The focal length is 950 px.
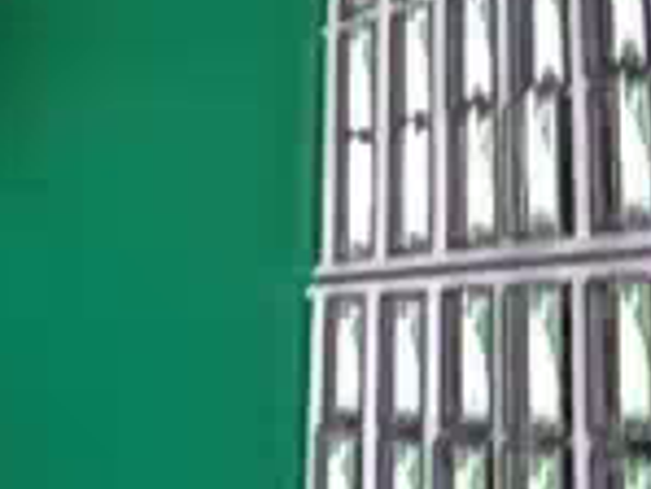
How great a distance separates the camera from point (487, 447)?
50.1 centimetres

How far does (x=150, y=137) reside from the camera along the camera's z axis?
0.53m

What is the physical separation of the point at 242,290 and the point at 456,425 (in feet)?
0.47

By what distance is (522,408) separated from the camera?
487mm

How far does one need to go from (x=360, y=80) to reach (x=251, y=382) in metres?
0.20

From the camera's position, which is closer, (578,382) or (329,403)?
(578,382)

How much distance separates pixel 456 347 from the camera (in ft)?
1.72

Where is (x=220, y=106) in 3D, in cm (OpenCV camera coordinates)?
(-6.4, -8.3, 56.7)

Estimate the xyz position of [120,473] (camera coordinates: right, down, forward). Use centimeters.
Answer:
(-10.8, 12.1, 48.8)

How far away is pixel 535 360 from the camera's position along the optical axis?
18.90 inches

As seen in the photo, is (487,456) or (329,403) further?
(329,403)

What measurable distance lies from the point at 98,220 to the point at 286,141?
0.512ft

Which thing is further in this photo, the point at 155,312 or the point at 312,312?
the point at 312,312

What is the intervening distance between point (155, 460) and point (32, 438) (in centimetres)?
7.8

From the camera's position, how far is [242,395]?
0.56m

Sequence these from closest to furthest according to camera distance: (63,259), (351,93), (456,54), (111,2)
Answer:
(63,259) < (111,2) < (456,54) < (351,93)

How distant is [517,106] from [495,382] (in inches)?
5.70

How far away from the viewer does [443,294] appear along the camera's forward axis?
0.54m

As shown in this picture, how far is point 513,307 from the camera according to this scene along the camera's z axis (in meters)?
0.50

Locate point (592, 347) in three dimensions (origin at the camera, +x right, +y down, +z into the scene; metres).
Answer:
(0.121, 0.048, 0.474)

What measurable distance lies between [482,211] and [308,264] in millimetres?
126

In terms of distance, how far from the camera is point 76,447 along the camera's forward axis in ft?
1.54

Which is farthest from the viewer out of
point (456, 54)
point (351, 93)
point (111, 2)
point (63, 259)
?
point (351, 93)
